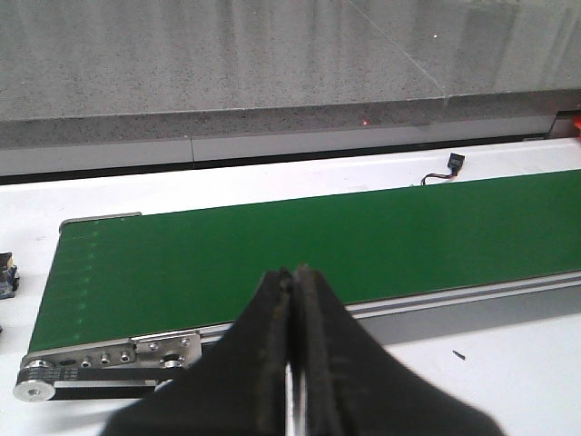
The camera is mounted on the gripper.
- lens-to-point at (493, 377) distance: 16 inches
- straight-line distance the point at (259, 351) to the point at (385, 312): 14 inches
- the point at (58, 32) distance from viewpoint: 31 inches
